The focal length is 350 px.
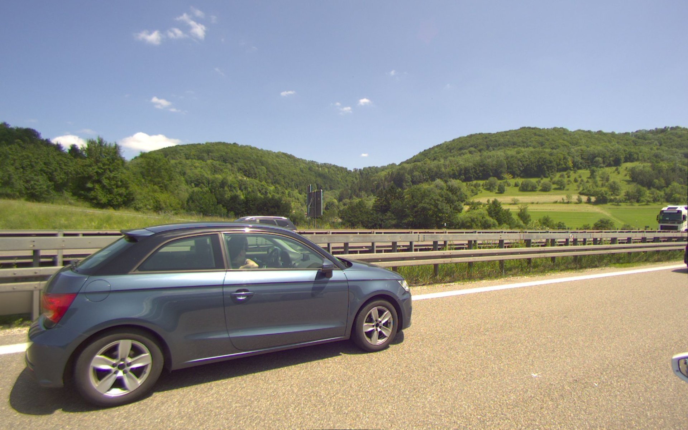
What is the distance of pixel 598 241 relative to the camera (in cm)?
1507

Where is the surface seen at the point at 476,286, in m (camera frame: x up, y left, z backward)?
(-1.44, -2.81, -7.65)

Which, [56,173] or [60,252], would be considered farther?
[56,173]

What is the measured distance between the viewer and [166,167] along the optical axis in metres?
64.0

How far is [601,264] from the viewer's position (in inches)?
497

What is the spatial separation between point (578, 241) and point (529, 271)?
5841mm

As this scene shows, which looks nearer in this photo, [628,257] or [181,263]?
[181,263]

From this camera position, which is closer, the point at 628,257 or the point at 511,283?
the point at 511,283

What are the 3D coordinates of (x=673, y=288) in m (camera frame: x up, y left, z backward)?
(-1.52, -7.27, -7.84)

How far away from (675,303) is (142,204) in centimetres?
6246

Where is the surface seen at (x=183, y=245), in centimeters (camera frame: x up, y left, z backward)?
(-30, 183, -396)

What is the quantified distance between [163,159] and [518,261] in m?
68.2

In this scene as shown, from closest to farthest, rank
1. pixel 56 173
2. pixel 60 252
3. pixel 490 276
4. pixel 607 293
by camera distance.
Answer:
pixel 60 252 → pixel 607 293 → pixel 490 276 → pixel 56 173

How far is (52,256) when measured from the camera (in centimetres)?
268

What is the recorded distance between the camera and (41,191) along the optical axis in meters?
44.3

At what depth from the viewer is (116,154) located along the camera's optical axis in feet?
174

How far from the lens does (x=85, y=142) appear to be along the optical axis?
52.2 meters

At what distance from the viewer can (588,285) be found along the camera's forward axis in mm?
8089

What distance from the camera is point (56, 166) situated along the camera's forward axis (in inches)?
1852

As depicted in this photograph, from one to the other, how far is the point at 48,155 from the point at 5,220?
32.7 metres

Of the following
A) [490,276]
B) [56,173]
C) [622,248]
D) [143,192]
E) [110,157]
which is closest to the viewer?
[490,276]

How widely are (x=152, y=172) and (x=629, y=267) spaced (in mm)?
69313

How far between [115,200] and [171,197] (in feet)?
36.7
